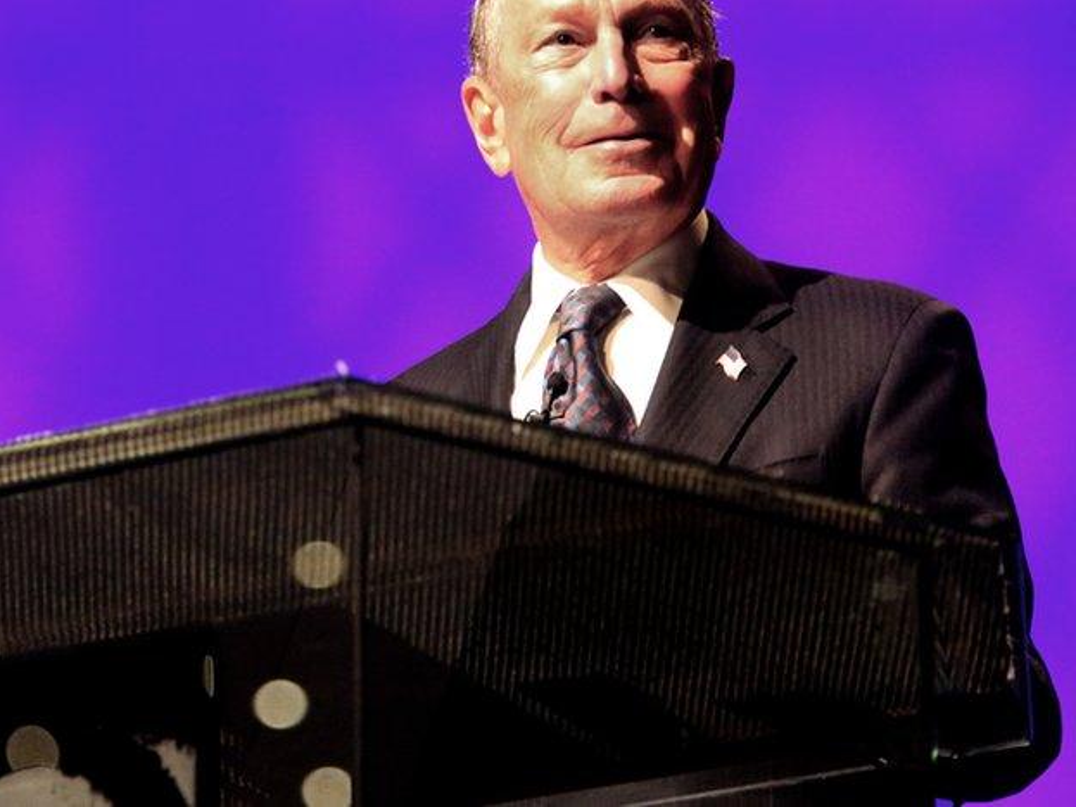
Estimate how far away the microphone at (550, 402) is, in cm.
696.5
